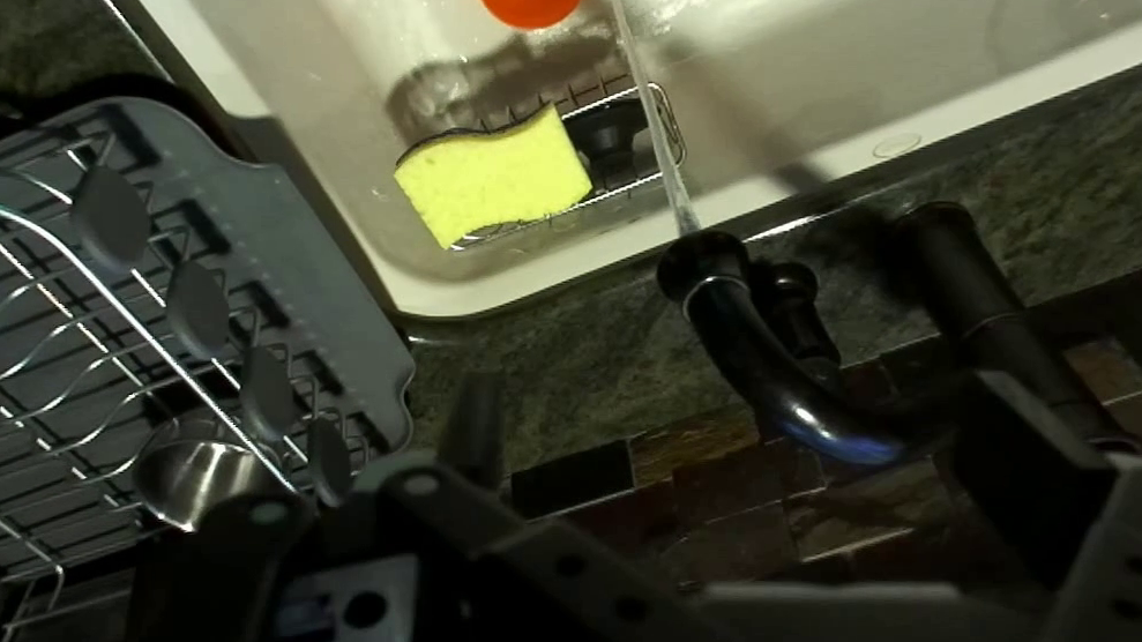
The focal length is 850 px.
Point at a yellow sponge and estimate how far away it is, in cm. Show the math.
Position in the image: (482, 181)
Opposite edges: (410, 201), (575, 151)
Size in pixels = √((575 − 410)² + (201 − 151)²) = 172 px
True size ≈ 11.5 cm
Depth = focal length × true size ÷ size in pixels = 850 × 11.5 ÷ 172 = 56.8 cm
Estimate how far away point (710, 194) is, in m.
0.57
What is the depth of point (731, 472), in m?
0.59
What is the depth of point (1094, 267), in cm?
57.6
